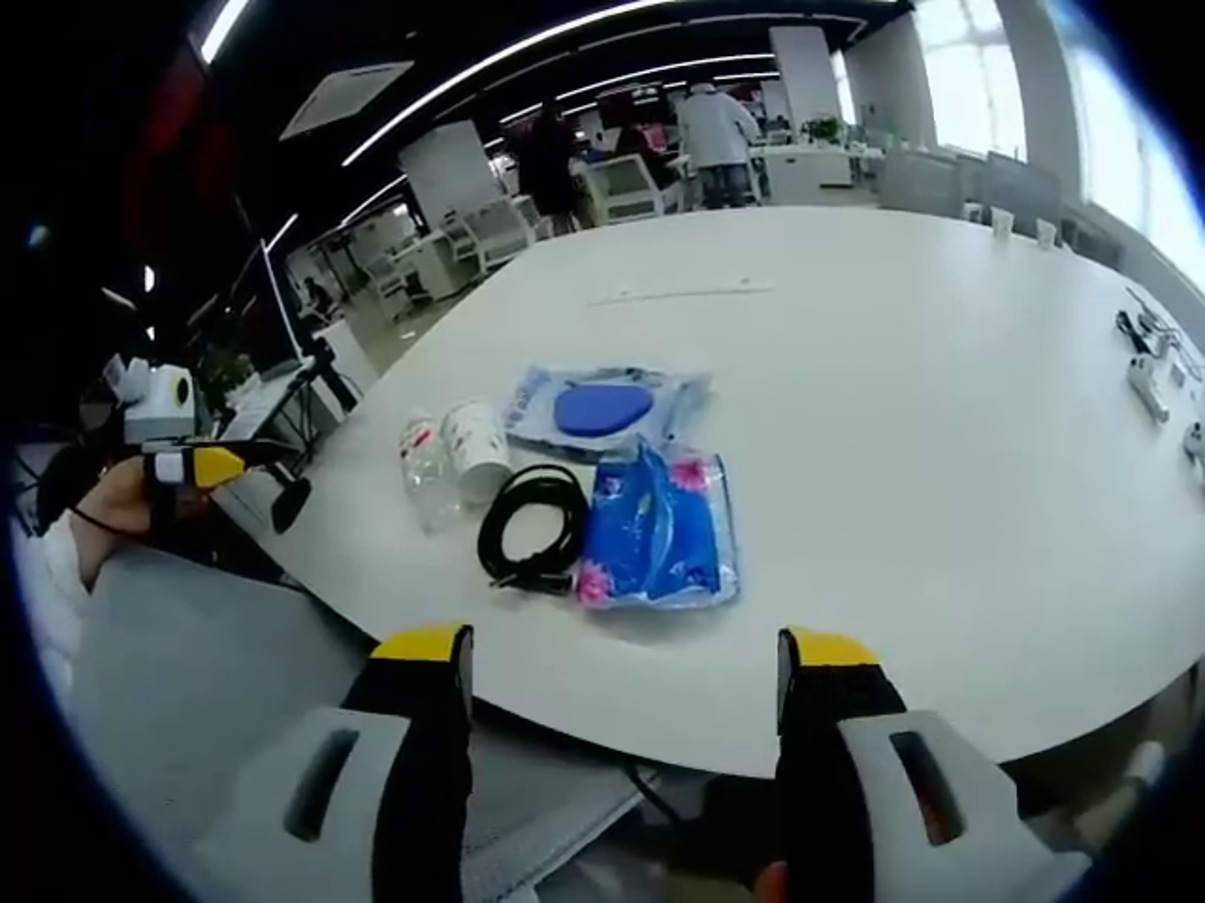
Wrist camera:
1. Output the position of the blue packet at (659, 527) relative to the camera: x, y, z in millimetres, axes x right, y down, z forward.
(27, 46, 262)
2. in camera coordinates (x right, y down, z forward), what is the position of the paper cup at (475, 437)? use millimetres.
(-132, -20, 347)
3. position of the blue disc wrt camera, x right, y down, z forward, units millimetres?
(-20, -50, 398)
